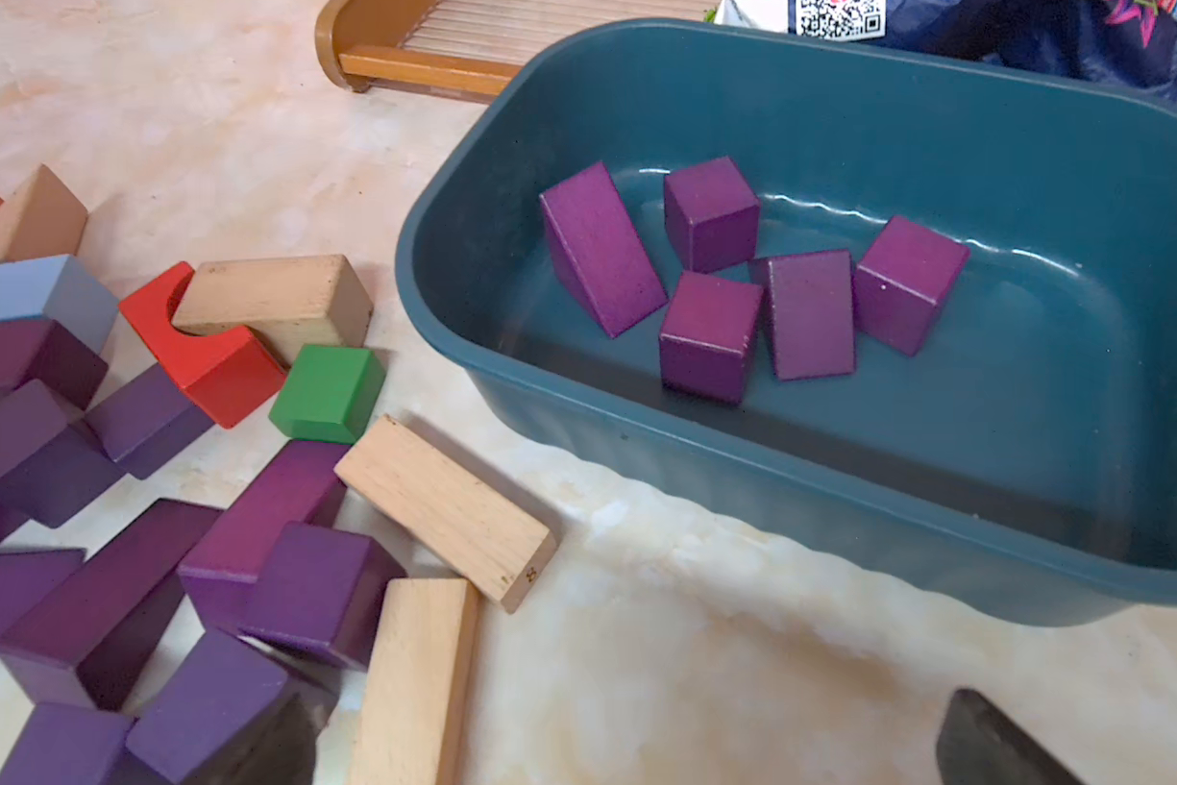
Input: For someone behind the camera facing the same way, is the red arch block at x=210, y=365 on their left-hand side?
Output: yes
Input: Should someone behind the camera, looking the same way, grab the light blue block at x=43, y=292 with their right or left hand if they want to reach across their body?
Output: right
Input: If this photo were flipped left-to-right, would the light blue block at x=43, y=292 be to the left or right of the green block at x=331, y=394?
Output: right
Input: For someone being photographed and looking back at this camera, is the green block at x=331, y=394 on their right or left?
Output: right
